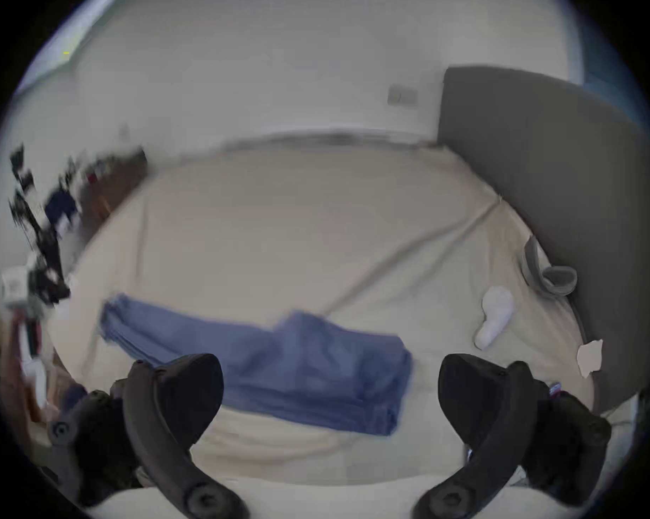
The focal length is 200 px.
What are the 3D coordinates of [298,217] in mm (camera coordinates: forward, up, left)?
(526, 113, 70)

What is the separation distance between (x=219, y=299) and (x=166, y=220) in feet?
1.86

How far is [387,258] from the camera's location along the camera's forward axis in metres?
0.40

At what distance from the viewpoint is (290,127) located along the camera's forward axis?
106.2cm

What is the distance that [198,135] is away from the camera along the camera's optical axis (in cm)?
105.7

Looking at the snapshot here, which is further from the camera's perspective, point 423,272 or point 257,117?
point 257,117

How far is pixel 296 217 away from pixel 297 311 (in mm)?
280

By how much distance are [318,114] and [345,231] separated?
96.5cm

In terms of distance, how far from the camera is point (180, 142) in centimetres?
107.6

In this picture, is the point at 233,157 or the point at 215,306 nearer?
the point at 215,306

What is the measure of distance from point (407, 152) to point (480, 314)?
0.88 m

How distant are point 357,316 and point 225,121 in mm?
1403

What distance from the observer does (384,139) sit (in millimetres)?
1083

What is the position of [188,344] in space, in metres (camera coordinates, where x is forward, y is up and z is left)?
(0.294, -0.155, 0.253)

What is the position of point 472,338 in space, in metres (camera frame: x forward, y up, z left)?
(0.260, -0.132, -0.249)

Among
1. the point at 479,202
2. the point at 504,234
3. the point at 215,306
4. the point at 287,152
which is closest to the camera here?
the point at 215,306

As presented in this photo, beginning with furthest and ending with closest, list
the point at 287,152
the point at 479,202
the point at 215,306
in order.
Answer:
the point at 287,152 > the point at 479,202 > the point at 215,306

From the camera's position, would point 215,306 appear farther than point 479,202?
No

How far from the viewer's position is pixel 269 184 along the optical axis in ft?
2.28

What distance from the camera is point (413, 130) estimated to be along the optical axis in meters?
1.01

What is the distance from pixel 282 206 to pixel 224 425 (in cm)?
54.6

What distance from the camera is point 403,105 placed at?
904 millimetres

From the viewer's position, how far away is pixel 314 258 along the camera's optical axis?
1.367 feet
